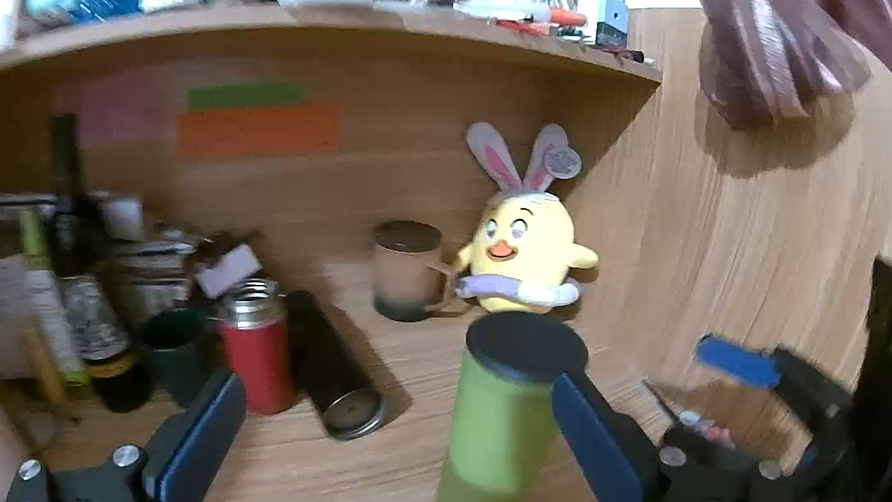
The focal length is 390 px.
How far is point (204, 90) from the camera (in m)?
0.396
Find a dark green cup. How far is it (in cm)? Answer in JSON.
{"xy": [187, 363], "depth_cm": 31.5}
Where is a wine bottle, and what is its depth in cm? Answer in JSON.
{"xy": [77, 239], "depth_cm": 25.0}
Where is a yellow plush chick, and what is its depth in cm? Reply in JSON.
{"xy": [526, 235], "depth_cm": 48.4}
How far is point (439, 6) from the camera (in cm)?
26.1
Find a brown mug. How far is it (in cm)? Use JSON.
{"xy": [412, 276], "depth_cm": 49.2}
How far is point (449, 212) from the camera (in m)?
0.585
